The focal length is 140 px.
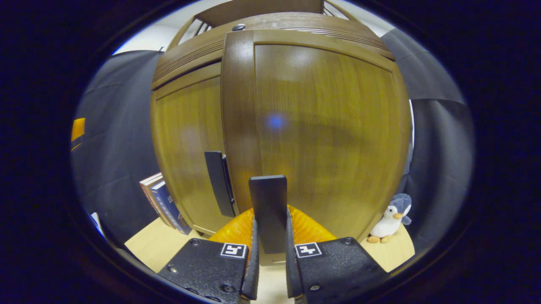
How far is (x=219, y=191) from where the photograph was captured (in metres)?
0.215

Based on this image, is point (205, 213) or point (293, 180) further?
point (205, 213)

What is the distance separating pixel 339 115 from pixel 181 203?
1.533ft

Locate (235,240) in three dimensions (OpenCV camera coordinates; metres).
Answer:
(-0.026, 0.069, 0.077)

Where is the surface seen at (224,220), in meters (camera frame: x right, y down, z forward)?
(-0.121, 0.190, 0.296)

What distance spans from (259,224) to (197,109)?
0.233m

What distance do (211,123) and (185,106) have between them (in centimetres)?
8.0

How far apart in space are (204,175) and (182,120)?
0.137 metres

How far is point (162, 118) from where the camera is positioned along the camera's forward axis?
0.779 feet

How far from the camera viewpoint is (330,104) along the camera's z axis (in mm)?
177

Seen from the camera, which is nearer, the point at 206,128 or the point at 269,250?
the point at 269,250

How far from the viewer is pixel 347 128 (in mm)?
183

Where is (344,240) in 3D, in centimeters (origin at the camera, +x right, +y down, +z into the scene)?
(4.7, 6.1, 6.1)

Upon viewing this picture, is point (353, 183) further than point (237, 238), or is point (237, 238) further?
point (353, 183)

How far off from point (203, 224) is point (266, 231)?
1.148 feet

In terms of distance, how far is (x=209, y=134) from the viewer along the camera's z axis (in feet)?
0.728

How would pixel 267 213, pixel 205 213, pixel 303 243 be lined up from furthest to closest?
1. pixel 205 213
2. pixel 267 213
3. pixel 303 243

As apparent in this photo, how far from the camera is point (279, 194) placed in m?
0.112

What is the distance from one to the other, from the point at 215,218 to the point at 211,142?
0.765ft

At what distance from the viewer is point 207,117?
211mm

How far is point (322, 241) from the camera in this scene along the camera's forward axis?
71 millimetres

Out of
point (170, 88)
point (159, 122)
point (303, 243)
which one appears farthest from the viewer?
point (159, 122)

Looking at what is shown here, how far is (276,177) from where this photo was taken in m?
0.112
